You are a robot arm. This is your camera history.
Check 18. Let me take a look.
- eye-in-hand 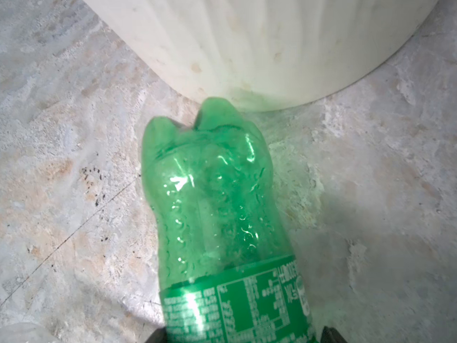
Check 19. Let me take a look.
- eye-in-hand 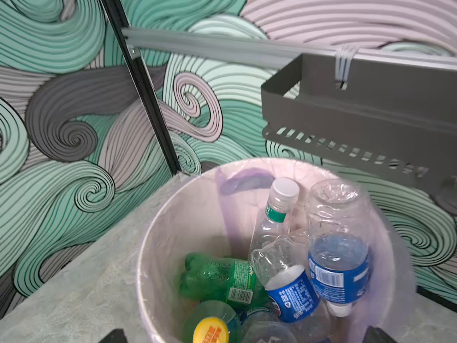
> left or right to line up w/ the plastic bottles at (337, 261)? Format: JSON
{"estimate": "right"}
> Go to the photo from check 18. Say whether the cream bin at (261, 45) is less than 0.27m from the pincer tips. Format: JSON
{"estimate": true}
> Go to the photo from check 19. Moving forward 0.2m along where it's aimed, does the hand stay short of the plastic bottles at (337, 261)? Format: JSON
{"estimate": false}
